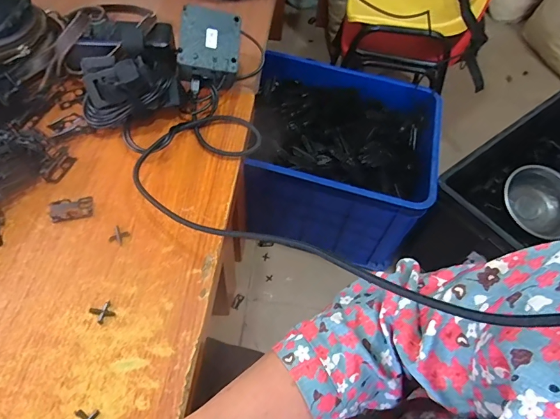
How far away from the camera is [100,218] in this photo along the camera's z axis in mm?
378

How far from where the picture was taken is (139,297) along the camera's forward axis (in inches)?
13.23

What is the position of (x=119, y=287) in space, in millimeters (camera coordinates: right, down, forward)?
(-145, 70, 340)

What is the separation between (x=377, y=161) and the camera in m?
0.948

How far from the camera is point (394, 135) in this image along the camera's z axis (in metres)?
1.027

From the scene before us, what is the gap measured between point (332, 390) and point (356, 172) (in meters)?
0.703

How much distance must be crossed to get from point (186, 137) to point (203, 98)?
72 mm

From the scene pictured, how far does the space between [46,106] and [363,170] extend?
0.679 metres

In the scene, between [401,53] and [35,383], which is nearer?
[35,383]

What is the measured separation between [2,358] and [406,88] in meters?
1.015

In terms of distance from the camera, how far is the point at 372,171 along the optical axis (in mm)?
931

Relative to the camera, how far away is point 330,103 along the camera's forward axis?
100.6 cm

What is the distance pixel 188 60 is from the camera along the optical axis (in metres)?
0.448

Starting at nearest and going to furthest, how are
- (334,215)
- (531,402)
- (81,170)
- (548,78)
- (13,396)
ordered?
(531,402), (13,396), (81,170), (334,215), (548,78)

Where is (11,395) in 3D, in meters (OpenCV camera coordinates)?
(-0.204, 0.142, 0.288)

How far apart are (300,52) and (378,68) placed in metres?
0.612

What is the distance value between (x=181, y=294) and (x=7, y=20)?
1.327ft

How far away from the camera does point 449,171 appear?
2.841ft

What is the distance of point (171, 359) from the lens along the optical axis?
0.309m

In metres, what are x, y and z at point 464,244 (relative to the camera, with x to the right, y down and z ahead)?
(0.425, 0.082, 0.871)

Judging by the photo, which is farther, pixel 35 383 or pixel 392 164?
pixel 392 164

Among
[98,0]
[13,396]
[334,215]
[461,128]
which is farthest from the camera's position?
[461,128]

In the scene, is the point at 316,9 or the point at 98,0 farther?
the point at 316,9
